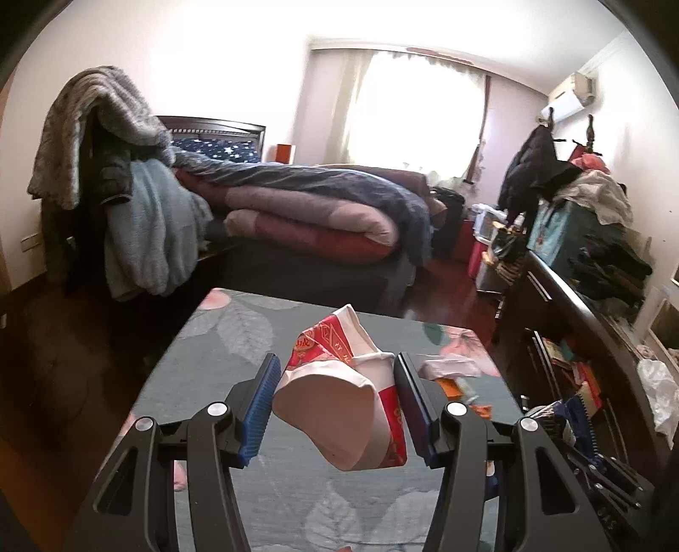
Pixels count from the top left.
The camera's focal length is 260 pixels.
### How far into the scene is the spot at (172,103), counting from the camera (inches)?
approximately 56.3 in

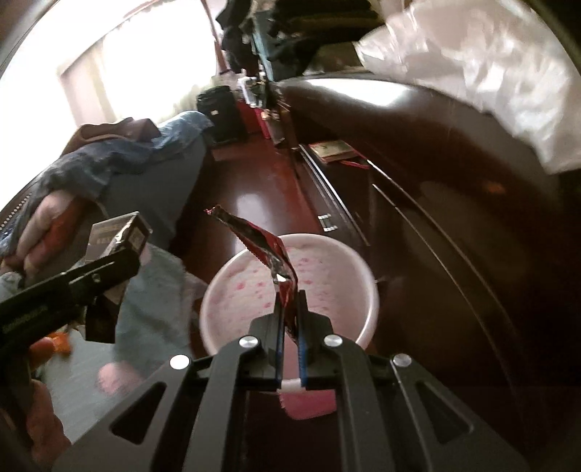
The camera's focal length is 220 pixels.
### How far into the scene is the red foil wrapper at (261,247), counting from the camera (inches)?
approximately 4.3 in

